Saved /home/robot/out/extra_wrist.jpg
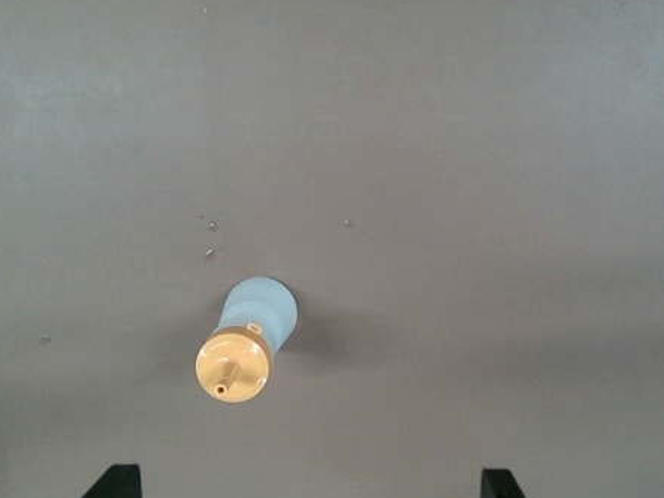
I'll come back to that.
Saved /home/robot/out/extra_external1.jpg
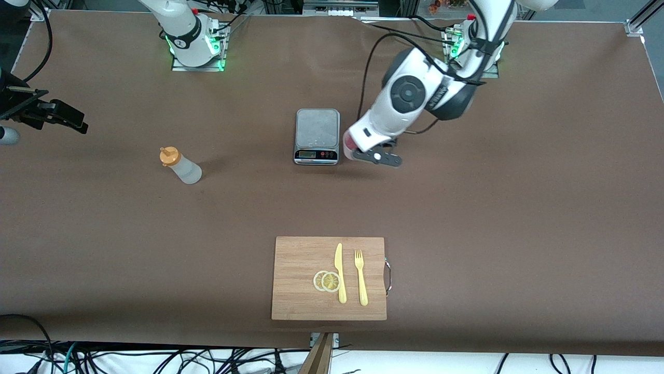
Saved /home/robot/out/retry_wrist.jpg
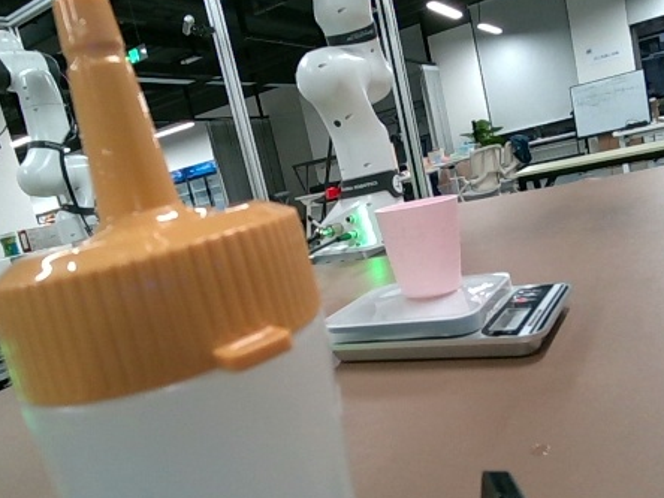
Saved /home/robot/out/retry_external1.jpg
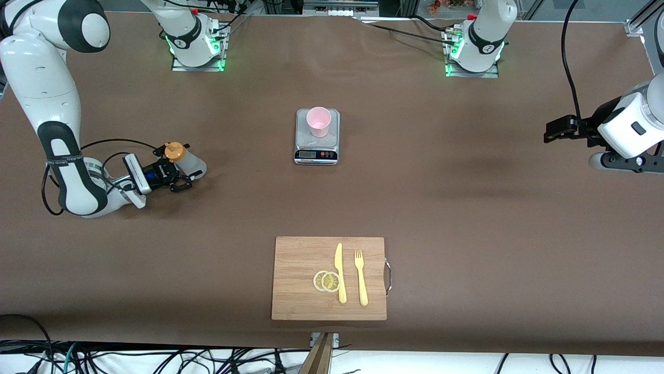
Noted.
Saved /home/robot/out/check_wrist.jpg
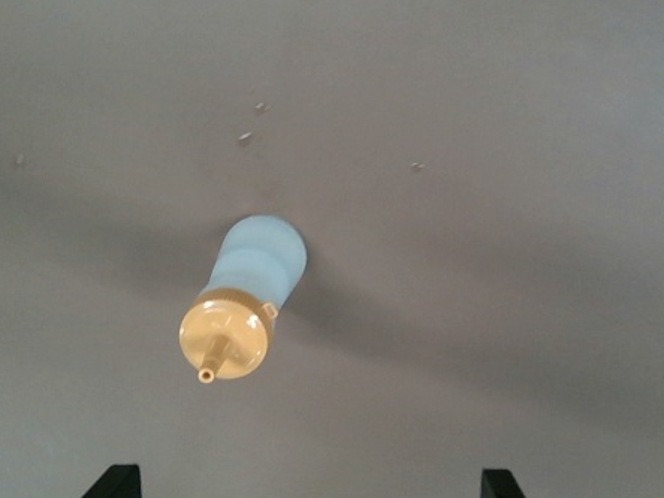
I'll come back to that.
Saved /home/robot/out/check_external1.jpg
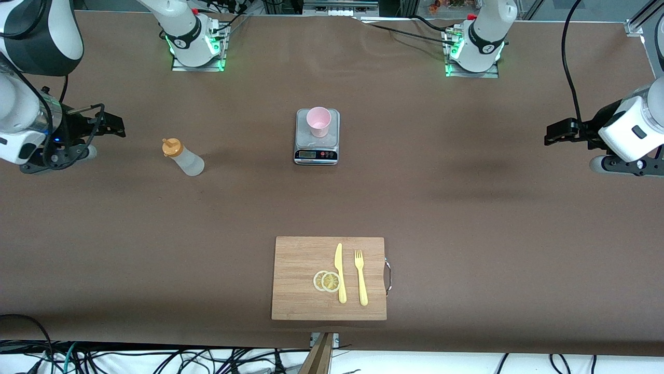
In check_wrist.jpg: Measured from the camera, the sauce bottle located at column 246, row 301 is 34 centimetres away.
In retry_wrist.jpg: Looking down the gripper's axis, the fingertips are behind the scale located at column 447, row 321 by 29 centimetres.
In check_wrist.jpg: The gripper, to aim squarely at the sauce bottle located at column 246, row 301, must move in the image up.
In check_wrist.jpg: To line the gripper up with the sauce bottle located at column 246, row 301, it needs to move 5 centimetres to the left.
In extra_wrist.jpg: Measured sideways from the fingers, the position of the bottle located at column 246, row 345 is 6 centimetres to the left.
